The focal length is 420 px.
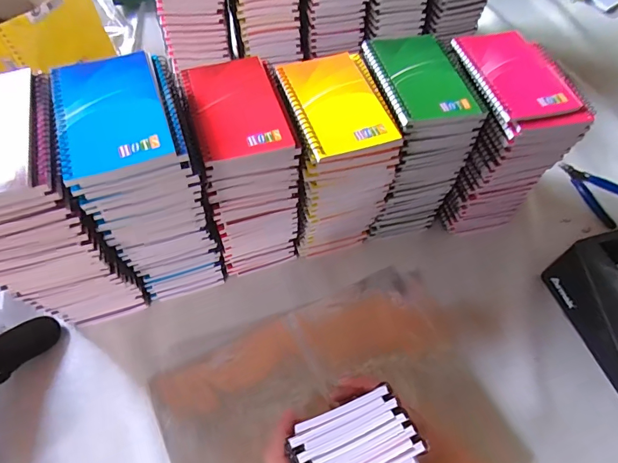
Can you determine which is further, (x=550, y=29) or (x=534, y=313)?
(x=550, y=29)

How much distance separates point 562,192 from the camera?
24.26 inches

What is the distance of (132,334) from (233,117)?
27.9cm

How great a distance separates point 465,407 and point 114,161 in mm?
426

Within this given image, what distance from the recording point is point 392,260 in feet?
1.827

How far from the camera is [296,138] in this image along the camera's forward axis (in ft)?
1.251

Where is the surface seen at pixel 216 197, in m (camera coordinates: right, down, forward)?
(-0.089, -0.033, 0.402)

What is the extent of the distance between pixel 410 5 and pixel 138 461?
70.4 centimetres

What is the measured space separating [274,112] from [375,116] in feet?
0.311

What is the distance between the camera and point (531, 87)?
0.461 meters

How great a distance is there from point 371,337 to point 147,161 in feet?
1.032

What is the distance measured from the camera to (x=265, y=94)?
1.328ft

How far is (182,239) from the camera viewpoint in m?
0.432

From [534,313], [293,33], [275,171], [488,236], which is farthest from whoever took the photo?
[293,33]

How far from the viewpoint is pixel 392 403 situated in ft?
1.104

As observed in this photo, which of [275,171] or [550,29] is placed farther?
[550,29]

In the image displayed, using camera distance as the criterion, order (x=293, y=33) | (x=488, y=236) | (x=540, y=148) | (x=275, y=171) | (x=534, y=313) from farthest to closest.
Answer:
1. (x=293, y=33)
2. (x=488, y=236)
3. (x=534, y=313)
4. (x=540, y=148)
5. (x=275, y=171)

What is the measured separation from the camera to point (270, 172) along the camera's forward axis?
0.398 m

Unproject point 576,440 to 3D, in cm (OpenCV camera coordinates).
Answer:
(28.7, 22.3, 44.7)

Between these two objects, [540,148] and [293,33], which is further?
[293,33]

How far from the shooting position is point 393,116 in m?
0.404

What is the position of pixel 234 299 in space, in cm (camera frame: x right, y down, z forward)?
(-9.3, 8.5, 52.3)

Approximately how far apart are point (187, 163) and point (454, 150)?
0.923 ft
